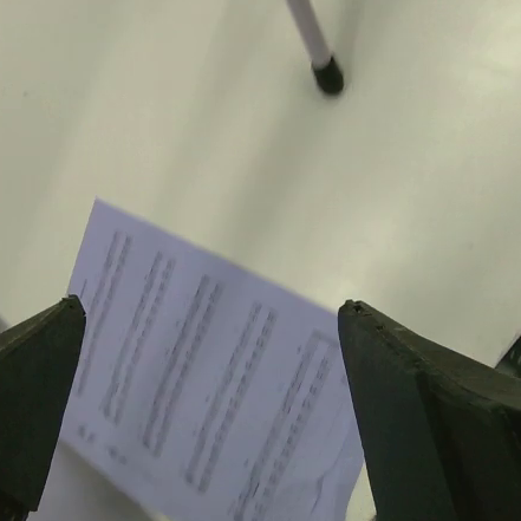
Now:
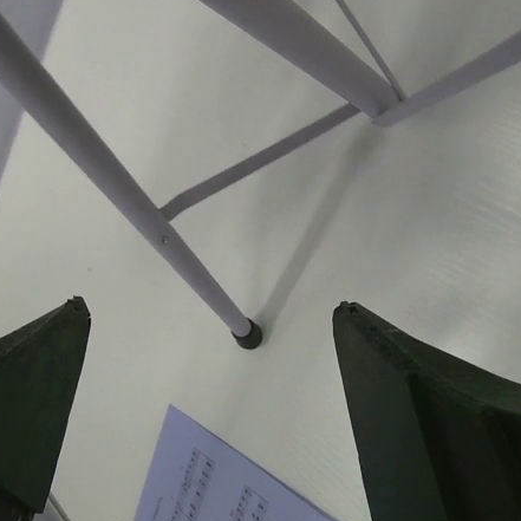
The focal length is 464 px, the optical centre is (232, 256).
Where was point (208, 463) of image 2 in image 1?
[128, 239]
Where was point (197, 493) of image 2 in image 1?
[118, 268]
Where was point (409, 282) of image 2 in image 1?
[290, 54]
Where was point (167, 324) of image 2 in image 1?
[93, 125]
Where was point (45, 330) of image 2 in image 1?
on the gripper
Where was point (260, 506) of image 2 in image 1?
[168, 262]
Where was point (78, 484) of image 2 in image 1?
[11, 286]
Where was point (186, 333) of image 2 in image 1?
[109, 130]
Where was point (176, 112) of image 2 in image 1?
out of view
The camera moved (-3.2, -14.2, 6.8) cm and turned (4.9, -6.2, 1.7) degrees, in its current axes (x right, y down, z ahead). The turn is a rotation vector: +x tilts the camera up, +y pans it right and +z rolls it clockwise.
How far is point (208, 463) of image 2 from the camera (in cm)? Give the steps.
In image 1: (128, 239)
Lens distortion: small
Without the rotation = (128, 239) rotated by (-4.9, 6.2, -1.7) degrees = (180, 281)
Shift in y = 281 - 463 = -182 px
Pixels from centre = 281 - 256 = 25 px
Depth = (focal length * move down - pixels from centre * move ahead) / shift = (464 * (-14.2) - 25 * 6.8) / (-182) = (-6588.8 - 170) / (-182) = -6758.8 / (-182) = 37.1 cm
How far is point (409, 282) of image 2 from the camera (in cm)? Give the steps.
In image 1: (290, 54)
Lens distortion: small
Without the rotation = (290, 54) rotated by (-4.9, 6.2, -1.7) degrees = (334, 94)
Shift in y = 94 - 282 = -188 px
Pixels from centre = 94 - 256 = -162 px
Depth = (focal length * move down - pixels from centre * move ahead) / shift = (464 * (-14.2) - (-162) * 6.8) / (-188) = (-6588.8 - (-1101.6)) / (-188) = -5487.2 / (-188) = 29.2 cm
